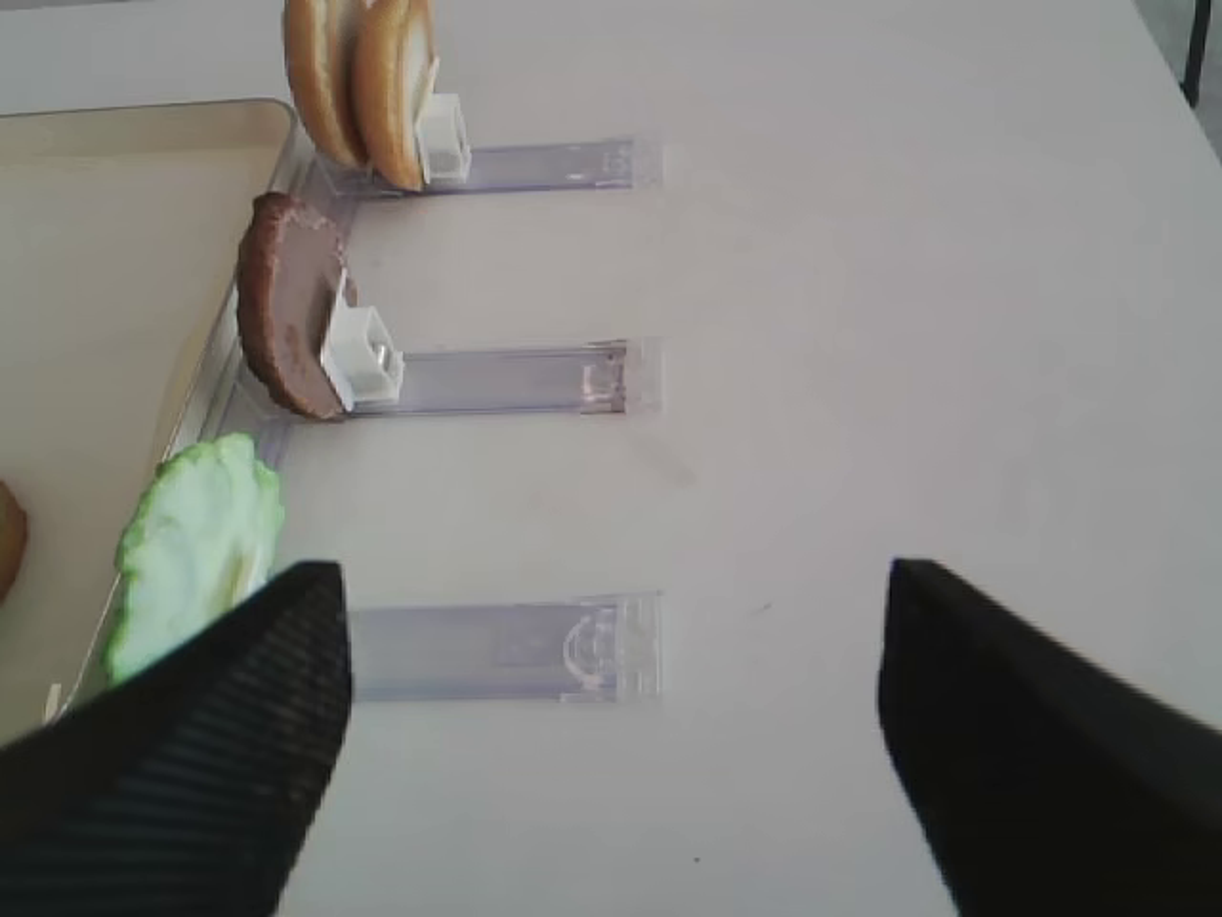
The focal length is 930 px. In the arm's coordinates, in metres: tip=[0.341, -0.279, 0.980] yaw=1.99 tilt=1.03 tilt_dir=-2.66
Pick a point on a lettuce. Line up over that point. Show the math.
Lettuce: at (193, 545)
Spot straight below the gripper: (679, 913)
Offset right in the picture ≈ -0.139 m
Offset up in the picture ≈ 0.087 m
Picture right, in the arm's axes = (cos(yaw), sin(yaw)) = (cos(1.99), sin(1.99)) = (-0.407, 0.913)
Picture up, in the arm's axes = (-sin(yaw), cos(yaw)) = (-0.913, -0.407)
Move = offset right × picture right + offset up × picture up = -0.139 × (-0.407, 0.913) + 0.087 × (-0.913, -0.407) = (-0.023, -0.162) m
Target = tip + move = (0.341, -0.279) + (-0.023, -0.162) = (0.318, -0.441) m
Distance to move = √((-0.023)² + (-0.162)²) = 0.164 m
Lined up already (within 0.02 m)? 0.164 ≥ 0.02, so no
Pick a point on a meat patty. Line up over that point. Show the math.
Meat patty: at (289, 331)
Spot straight below the gripper: (679, 913)
Offset right in the picture ≈ -0.137 m
Offset up in the picture ≈ 0.187 m
Picture right, in the arm's axes = (cos(yaw), sin(yaw)) = (cos(1.99), sin(1.99)) = (-0.407, 0.913)
Picture up, in the arm's axes = (-sin(yaw), cos(yaw)) = (-0.913, -0.407)
Move = offset right × picture right + offset up × picture up = -0.137 × (-0.407, 0.913) + 0.187 × (-0.913, -0.407) = (-0.115, -0.201) m
Target = tip + move = (0.341, -0.279) + (-0.115, -0.201) = (0.226, -0.480) m
Distance to move = √((-0.115)² + (-0.201)²) = 0.232 m
Lined up already (within 0.02 m)? 0.232 ≥ 0.02, so no
